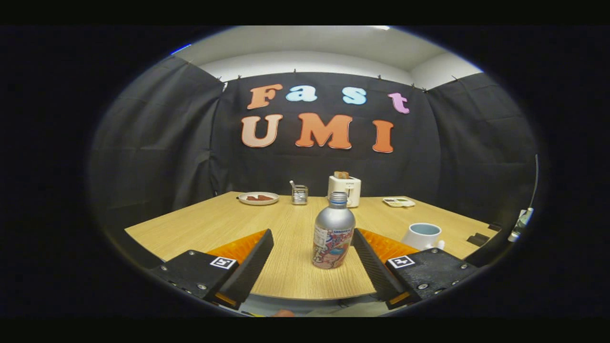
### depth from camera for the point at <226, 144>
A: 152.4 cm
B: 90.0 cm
B

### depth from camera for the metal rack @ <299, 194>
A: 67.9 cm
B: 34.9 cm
A

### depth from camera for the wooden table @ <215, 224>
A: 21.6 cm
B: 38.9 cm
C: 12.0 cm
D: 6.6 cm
B

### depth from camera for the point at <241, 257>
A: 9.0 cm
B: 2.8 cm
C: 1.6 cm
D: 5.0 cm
A

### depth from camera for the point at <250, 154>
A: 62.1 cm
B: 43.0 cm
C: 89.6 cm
C

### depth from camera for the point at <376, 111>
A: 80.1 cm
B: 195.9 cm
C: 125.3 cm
A

